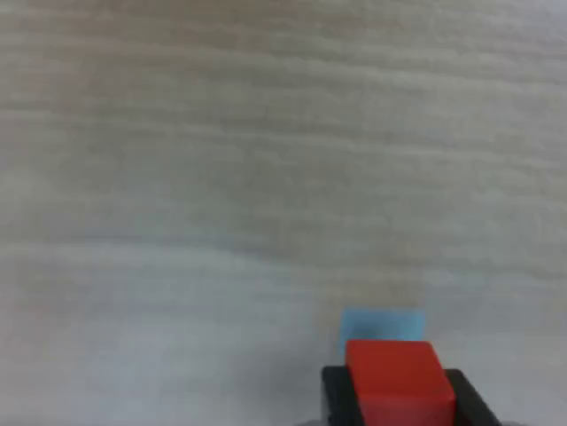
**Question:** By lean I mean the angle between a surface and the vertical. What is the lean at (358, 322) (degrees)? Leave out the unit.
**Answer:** 87

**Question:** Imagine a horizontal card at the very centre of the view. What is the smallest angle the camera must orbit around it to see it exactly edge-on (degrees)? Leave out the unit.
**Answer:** 67

